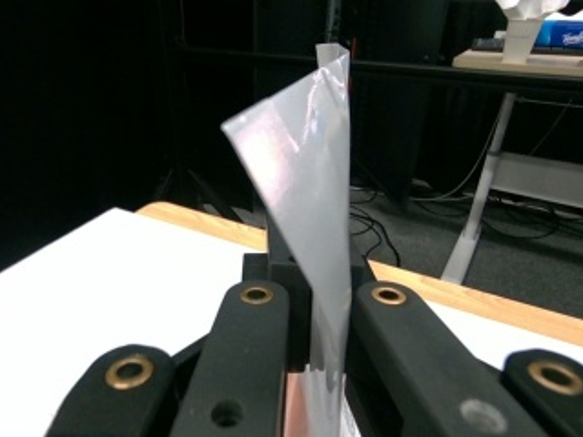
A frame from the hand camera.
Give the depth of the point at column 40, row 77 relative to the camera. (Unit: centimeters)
Estimated at 99.2 cm.
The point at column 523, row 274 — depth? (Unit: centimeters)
Roughly 147.9 cm.
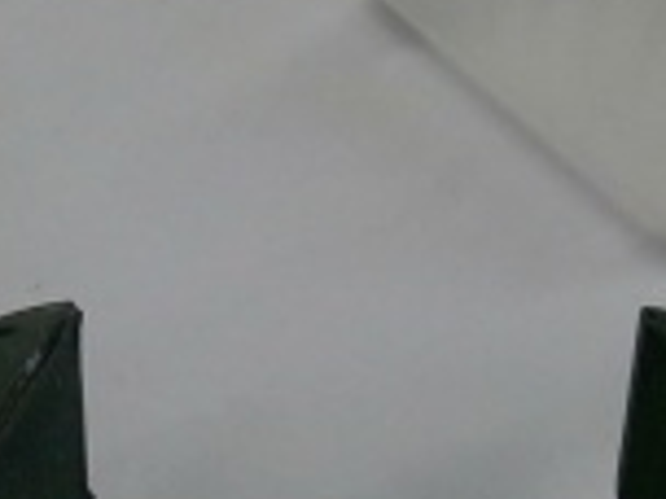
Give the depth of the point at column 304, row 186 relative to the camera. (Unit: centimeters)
Estimated at 21.6 cm.
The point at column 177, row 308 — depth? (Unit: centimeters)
Roughly 19.1 cm.
